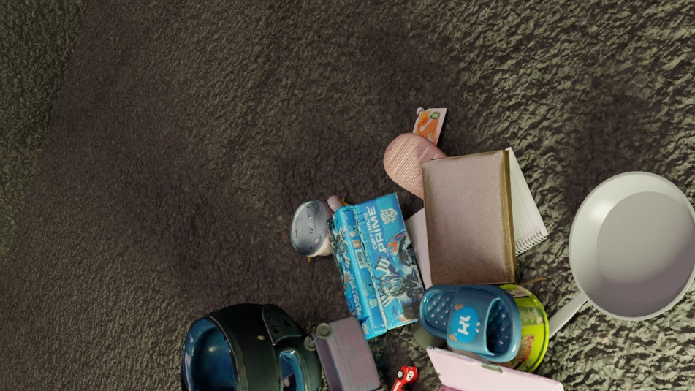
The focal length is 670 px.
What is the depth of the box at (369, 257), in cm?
122.5
